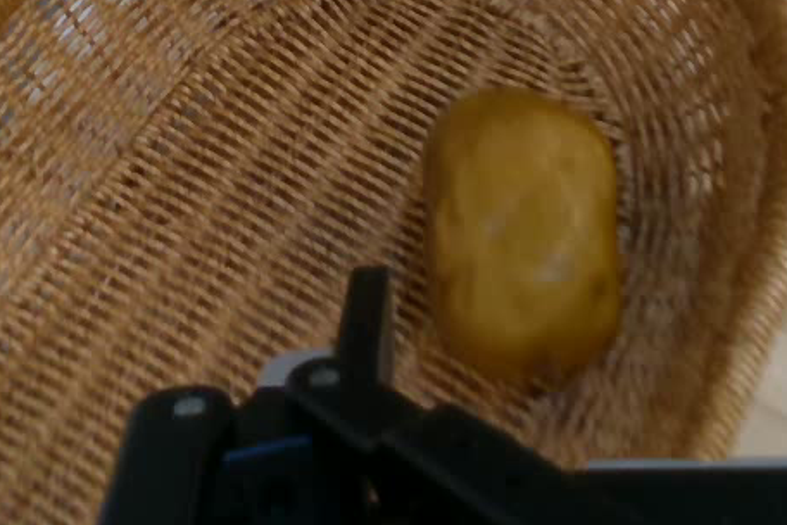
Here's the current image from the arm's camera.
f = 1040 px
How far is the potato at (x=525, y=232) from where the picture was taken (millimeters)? 289
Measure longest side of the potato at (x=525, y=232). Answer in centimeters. 9.4
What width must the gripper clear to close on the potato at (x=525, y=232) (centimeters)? 5.5
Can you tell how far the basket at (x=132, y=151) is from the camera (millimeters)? 371
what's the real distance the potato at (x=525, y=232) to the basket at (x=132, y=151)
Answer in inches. 6.1
